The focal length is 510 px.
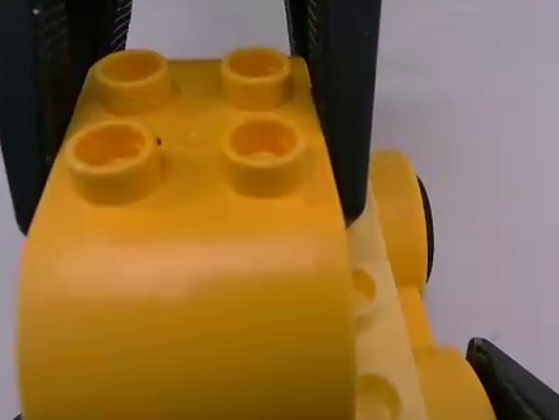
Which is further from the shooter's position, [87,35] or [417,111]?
[417,111]

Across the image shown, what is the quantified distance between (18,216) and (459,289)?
0.317 feet

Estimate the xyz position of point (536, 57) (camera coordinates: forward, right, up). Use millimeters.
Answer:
(182, 95, 56)

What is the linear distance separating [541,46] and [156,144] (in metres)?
0.18

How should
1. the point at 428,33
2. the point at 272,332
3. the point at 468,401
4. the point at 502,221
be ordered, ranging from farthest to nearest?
the point at 428,33
the point at 502,221
the point at 468,401
the point at 272,332

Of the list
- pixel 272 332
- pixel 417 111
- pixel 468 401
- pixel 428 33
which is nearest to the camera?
pixel 272 332

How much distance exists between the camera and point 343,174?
64 mm

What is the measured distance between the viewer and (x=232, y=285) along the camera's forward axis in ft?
0.16

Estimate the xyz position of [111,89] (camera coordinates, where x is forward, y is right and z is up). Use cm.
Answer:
(6.5, -2.2, 1.6)

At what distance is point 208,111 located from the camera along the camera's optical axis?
6.6 cm

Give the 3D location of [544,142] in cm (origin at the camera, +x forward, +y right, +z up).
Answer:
(15.2, 8.1, 2.1)

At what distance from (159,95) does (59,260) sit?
0.087ft

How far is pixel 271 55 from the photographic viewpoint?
69mm

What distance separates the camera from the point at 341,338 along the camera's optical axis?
0.165ft

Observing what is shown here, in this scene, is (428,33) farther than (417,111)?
Yes

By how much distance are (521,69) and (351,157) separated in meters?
0.14

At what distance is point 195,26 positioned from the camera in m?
0.20

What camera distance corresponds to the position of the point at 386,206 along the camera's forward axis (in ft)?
0.32

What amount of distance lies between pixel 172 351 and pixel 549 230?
115 mm

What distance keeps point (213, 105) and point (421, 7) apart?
173 mm

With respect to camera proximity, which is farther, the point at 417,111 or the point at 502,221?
the point at 417,111

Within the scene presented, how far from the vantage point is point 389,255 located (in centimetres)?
9.4

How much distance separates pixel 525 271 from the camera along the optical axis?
0.12 m
